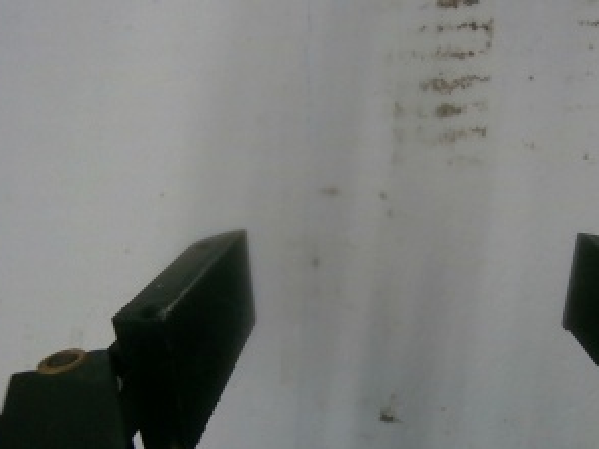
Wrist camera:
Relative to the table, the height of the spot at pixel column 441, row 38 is 0.0 centimetres.
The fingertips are 7.8 centimetres off the table.
